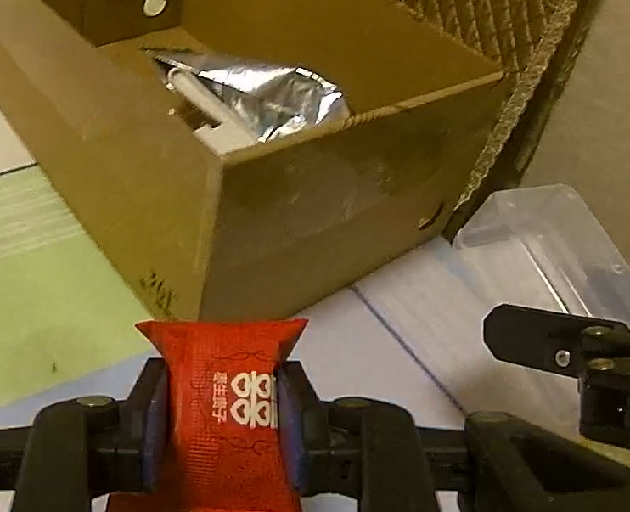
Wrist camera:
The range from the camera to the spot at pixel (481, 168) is 84 centimeters.
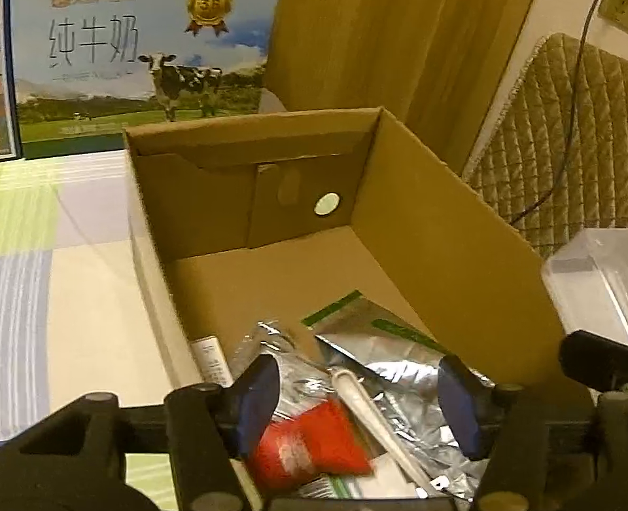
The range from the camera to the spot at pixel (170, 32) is 43 centimeters.
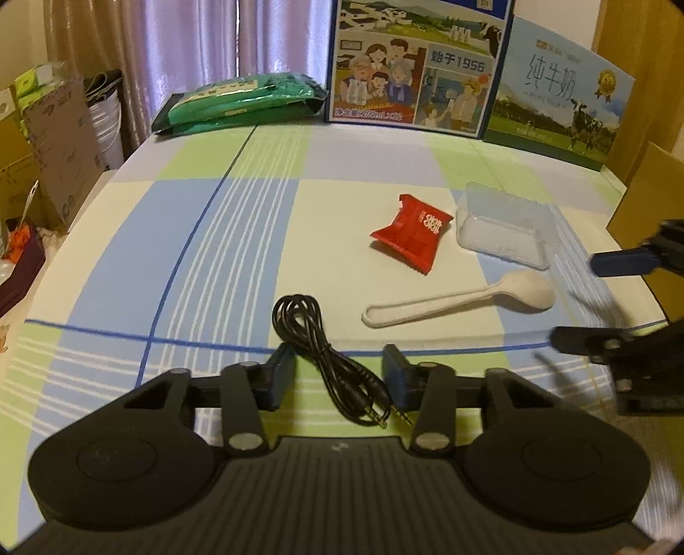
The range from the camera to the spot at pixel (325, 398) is 15 centimeters.
